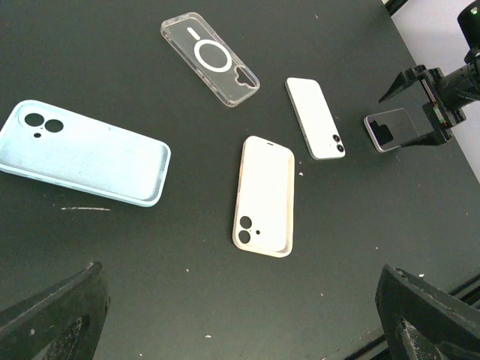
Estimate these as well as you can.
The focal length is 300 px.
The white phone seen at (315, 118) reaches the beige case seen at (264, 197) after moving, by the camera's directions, 0.089 metres to the left, 0.121 metres down and 0.097 metres back.
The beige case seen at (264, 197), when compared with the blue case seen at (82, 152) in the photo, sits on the right.
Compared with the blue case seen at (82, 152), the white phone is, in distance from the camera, farther.
